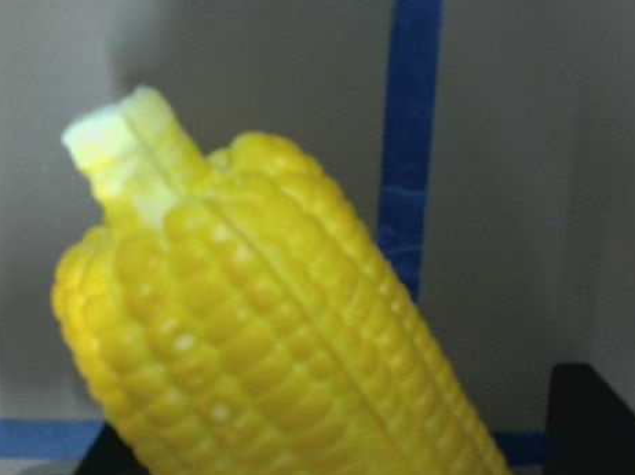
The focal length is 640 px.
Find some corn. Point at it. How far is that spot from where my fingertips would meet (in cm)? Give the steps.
Where the fingertips would meet: at (356, 383), depth ≈ 16.0 cm
Corn: at (250, 343), depth ≈ 9.2 cm
Forward = object depth - fingertip depth = 9.2 - 16.0 = -6.8 cm
Right of the fingertips ≈ -2.1 cm
Down from the fingertips ≈ -3.0 cm
Total distance = √(forward² + right² + down²) = √((-6.8)² + (-2.1)² + (-3.0)²) = 7.7 cm
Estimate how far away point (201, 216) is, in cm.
9.5
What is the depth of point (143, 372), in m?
0.093
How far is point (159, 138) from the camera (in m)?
0.099
